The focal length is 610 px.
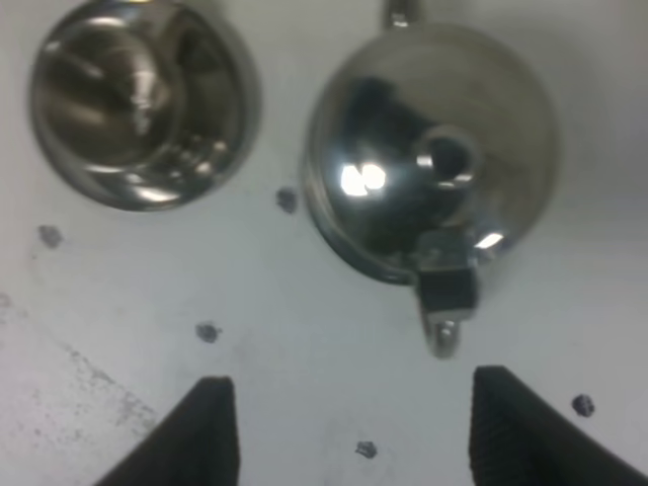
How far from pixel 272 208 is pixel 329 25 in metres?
0.09

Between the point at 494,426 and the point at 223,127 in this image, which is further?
the point at 223,127

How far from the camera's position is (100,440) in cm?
29.5

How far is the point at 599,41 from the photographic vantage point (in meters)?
0.29

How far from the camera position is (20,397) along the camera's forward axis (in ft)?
0.96

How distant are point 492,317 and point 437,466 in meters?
0.08

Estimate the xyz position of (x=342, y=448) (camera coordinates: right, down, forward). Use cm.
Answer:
(0.7, 9.7, 29.6)

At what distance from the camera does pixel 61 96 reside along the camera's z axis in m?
0.27

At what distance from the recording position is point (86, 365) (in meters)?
0.29

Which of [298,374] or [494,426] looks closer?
[494,426]

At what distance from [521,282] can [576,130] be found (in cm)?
7.6

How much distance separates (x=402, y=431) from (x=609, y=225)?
138 mm

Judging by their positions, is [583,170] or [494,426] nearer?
[494,426]

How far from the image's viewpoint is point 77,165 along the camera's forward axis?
27.1cm

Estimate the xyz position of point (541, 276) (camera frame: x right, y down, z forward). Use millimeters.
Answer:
(101, 15, 294)

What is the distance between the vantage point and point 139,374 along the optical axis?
294 millimetres

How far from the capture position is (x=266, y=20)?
28.7 cm
